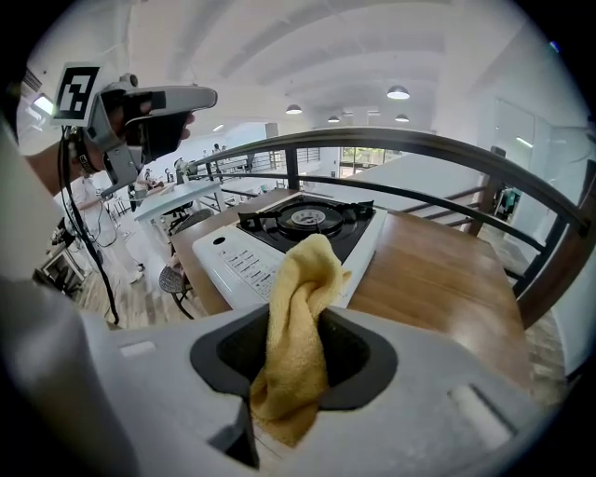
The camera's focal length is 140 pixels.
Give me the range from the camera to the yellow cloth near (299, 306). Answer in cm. Roughly 8.6 cm from the viewpoint.
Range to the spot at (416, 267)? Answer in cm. Close to 24.0 cm.
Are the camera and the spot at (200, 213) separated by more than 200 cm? nope
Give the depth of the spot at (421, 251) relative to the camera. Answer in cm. Around 27.7 cm.
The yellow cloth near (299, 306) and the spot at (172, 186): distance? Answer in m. They're about 2.126 m apart.
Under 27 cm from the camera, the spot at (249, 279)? yep
